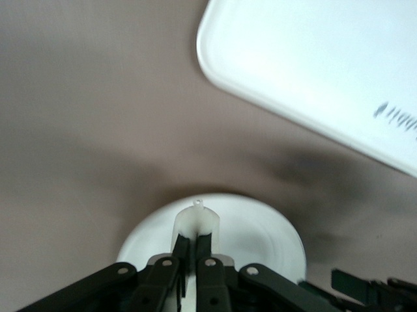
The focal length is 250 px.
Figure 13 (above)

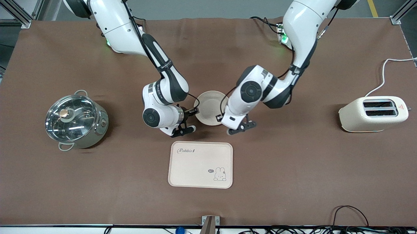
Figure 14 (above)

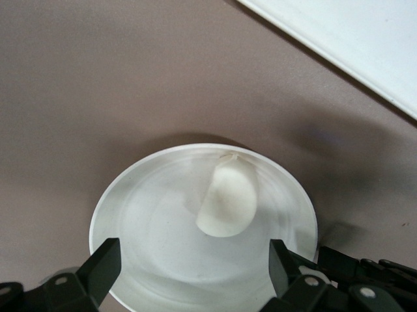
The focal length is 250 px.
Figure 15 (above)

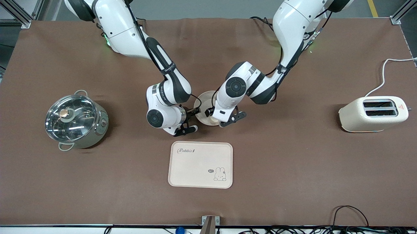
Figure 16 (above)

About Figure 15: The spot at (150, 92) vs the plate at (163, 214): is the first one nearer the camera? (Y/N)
Y.

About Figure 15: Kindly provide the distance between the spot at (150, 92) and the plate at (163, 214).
Approximately 10.6 cm.

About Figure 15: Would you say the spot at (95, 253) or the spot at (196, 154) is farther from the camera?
The spot at (196, 154).

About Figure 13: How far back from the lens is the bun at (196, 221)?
Approximately 14.4 cm.

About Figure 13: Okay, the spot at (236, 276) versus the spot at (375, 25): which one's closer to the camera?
The spot at (236, 276).

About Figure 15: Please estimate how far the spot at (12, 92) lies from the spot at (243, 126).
Approximately 17.6 cm.

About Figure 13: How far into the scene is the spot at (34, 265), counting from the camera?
Approximately 25.2 cm.

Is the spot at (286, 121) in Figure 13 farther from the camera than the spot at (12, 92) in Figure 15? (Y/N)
Y.

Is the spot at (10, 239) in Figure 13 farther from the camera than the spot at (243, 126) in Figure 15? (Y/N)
Y.

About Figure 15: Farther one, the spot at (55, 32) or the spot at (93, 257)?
The spot at (55, 32).

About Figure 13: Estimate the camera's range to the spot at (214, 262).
Approximately 11.8 cm.

